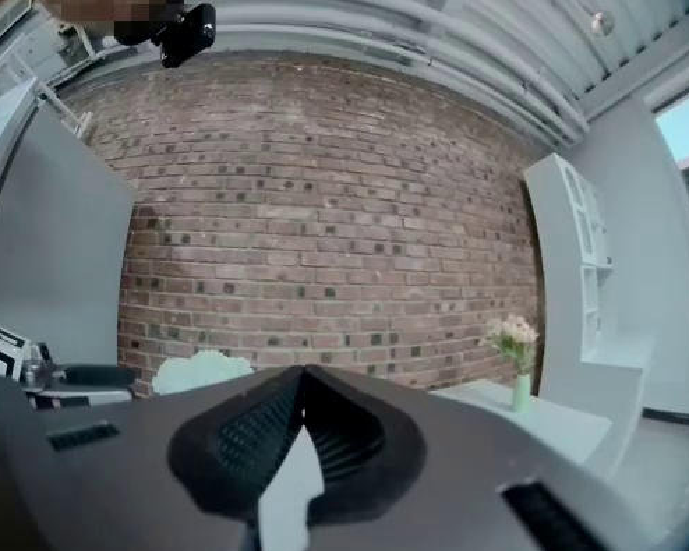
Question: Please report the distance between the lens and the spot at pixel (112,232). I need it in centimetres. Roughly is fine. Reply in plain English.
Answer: The camera is separated from the spot at pixel (112,232) by 42 centimetres.

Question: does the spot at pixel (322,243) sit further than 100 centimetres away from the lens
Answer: Nope

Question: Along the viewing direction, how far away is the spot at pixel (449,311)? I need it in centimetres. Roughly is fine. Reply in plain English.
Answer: Measured from the camera, the spot at pixel (449,311) is 91 centimetres away.

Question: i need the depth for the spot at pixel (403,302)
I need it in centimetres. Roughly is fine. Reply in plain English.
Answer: Measured from the camera, the spot at pixel (403,302) is 85 centimetres away.

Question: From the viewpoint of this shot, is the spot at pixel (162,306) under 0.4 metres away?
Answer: Nope

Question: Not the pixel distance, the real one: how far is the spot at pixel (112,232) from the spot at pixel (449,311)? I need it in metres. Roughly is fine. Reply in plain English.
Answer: The spot at pixel (112,232) and the spot at pixel (449,311) are 1.33 metres apart.

